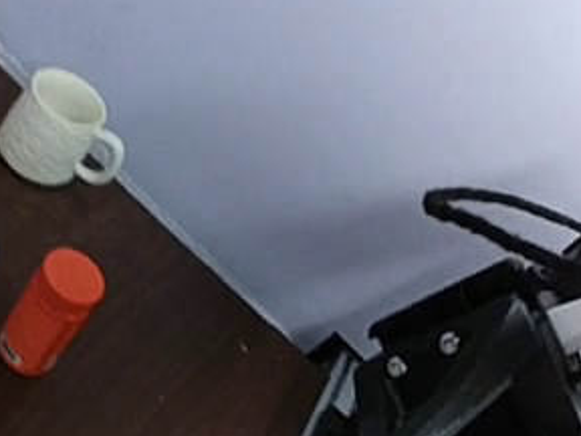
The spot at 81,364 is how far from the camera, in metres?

0.576 metres.

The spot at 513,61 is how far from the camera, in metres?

0.672 metres.

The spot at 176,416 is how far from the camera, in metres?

0.605 metres.

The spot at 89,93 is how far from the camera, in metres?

0.713 metres.

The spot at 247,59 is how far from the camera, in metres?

0.761 metres.

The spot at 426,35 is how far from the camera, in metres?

0.692 metres.

